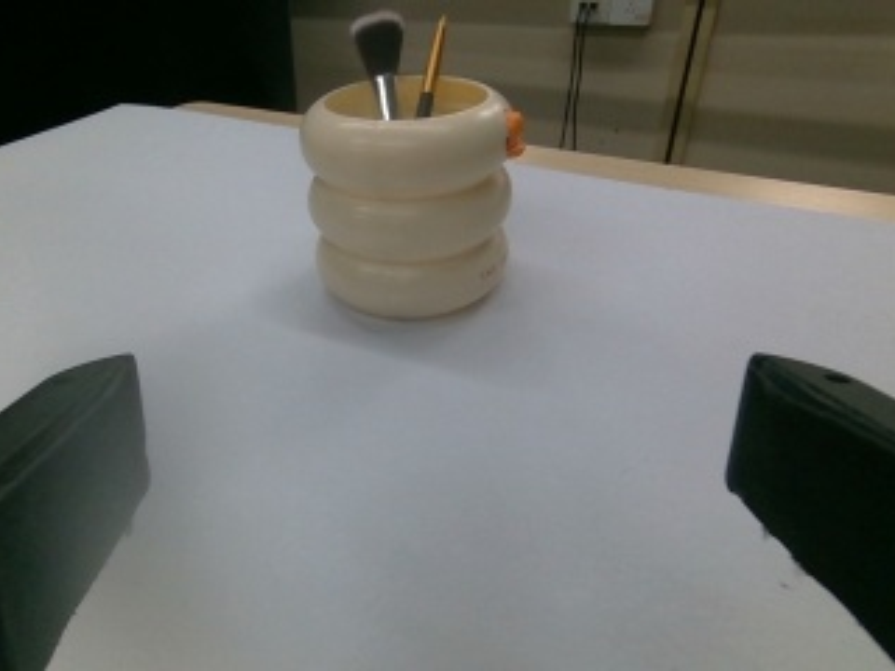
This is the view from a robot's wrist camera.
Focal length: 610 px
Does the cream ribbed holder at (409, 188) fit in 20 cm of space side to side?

Yep

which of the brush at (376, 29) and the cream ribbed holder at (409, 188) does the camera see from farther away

The brush, it's more distant.

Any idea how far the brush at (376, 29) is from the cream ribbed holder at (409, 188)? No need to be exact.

It comes to 0.10 m.

